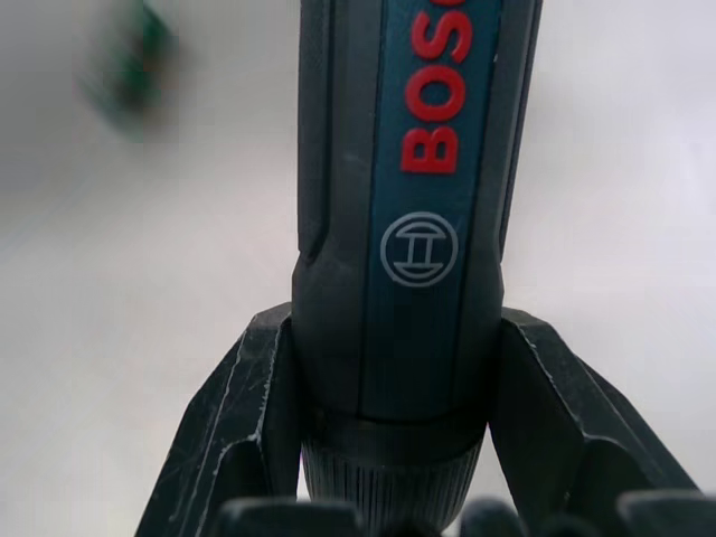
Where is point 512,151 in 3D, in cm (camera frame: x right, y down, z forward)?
(2.3, -1.7, 6.6)

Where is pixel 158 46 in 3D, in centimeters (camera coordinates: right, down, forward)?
(-7.2, -7.8, 15.7)

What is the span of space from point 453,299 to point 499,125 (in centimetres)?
2.6

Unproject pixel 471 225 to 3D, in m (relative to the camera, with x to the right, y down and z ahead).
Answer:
(0.016, -0.006, 0.065)

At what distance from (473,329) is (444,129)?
32 mm

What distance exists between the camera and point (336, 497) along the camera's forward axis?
81mm

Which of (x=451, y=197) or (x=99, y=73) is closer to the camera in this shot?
(x=451, y=197)

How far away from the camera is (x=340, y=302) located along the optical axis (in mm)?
68

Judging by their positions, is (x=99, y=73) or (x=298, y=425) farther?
(x=99, y=73)

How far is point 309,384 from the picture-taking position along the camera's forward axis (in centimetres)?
7.6

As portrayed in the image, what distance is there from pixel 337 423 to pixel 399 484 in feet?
0.05

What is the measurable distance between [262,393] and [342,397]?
0.053ft

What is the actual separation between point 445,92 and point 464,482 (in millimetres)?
70

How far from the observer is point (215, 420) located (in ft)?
0.20

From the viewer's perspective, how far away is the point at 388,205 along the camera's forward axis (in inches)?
2.48

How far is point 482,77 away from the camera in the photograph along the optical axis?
60 mm

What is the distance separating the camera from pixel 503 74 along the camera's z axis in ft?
0.20

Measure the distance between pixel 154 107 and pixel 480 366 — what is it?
145 mm

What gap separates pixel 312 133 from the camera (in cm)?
6.5

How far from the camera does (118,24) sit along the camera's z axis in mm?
157
